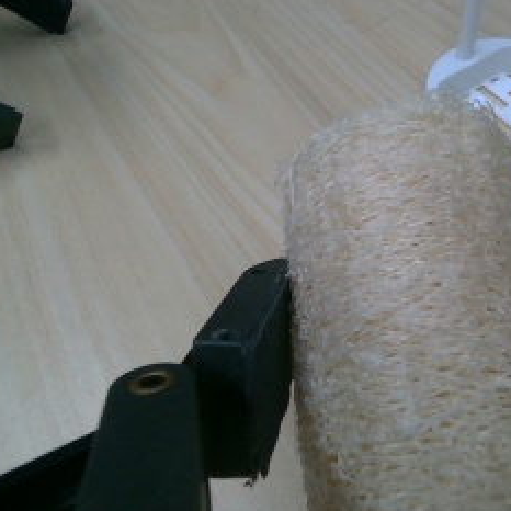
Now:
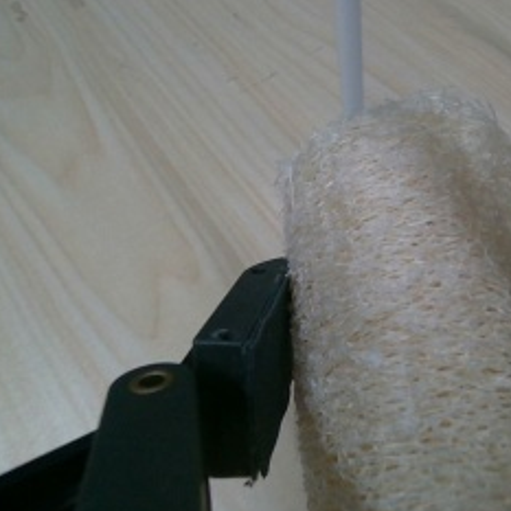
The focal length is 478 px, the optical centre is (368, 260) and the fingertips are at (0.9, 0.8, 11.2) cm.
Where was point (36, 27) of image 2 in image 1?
out of view
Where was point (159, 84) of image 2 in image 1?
[288, 24]
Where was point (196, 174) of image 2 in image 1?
[325, 91]
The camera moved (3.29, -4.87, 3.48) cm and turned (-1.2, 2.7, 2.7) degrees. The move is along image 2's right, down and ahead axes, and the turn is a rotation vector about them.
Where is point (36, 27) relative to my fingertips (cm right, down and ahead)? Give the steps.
In image 1: out of view, so can't triangulate
Depth ≈ 22.9 cm
Right of the camera ≈ -16.1 cm
Down from the camera ≈ -11.3 cm
Offset = (right, down, depth) - fingertips = (-16.1, -11.3, 22.9) - (0.9, 0.8, 11.2) = (-17.0, -12.1, 11.7) cm
Is that point where the fingertips would close? no
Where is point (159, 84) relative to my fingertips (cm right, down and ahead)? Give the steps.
In image 1: (288, 24)
Lens distortion: small
With the camera's turn undone = (288, 24) rotated by (1.2, -2.7, -2.7) degrees = (252, 14)
Shift in x = 252 - 159 = 93 px
Pixels from centre = 252 - 368 = -116 px
Depth = (focal length · move right - pixels from centre · move ahead) / shift = (478 · 3.29 - (-116) · 3.48) / 93 = (1572.62 - (-403.68)) / 93 = 1976.3 / 93 = 21.3 cm
Right of the camera ≈ -9.4 cm
Down from the camera ≈ -7.9 cm
Offset = (right, down, depth) - fingertips = (-9.4, -7.9, 21.3) - (0.9, 0.8, 11.2) = (-10.3, -8.7, 10.1) cm
Is that point where the fingertips would close? no
